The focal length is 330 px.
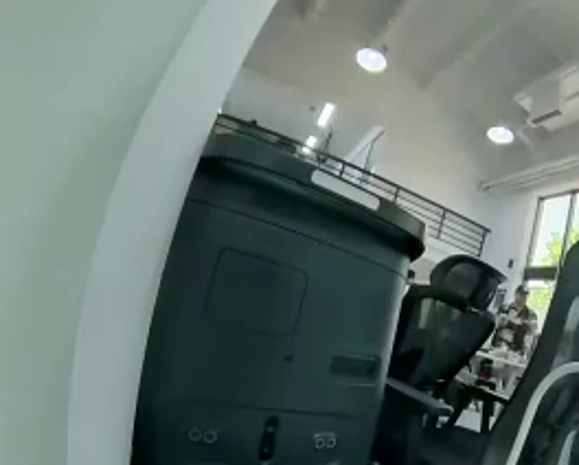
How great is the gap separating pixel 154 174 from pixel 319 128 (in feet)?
18.178

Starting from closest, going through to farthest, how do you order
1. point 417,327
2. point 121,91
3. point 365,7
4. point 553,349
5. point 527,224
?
point 121,91
point 553,349
point 417,327
point 365,7
point 527,224

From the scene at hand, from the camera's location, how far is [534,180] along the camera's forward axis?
16.370 ft

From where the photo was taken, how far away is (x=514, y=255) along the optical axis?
504.8 cm

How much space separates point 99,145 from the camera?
0.784 ft

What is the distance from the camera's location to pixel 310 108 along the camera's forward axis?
5482 millimetres

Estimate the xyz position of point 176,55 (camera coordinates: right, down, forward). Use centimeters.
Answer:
(-9.1, -13.8, 26.3)

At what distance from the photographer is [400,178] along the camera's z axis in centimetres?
561.0

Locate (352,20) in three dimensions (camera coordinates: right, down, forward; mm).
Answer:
(771, -3263, 4849)

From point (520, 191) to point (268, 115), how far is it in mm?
4705

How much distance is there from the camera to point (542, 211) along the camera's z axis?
5.035m

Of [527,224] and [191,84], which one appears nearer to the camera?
[191,84]

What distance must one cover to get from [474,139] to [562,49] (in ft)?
7.629

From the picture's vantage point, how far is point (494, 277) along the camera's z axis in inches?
37.75

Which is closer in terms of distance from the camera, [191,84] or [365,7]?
[191,84]

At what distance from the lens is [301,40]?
16.698 ft

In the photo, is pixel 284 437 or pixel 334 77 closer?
pixel 284 437

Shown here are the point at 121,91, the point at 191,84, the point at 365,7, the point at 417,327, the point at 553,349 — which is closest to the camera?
the point at 121,91

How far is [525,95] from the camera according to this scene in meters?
4.263

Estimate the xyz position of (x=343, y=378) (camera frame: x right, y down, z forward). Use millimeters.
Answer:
(92, 270, 572)

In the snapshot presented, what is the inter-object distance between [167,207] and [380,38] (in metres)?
5.456

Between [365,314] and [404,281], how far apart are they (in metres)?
0.143

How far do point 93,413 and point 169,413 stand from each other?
23.4cm
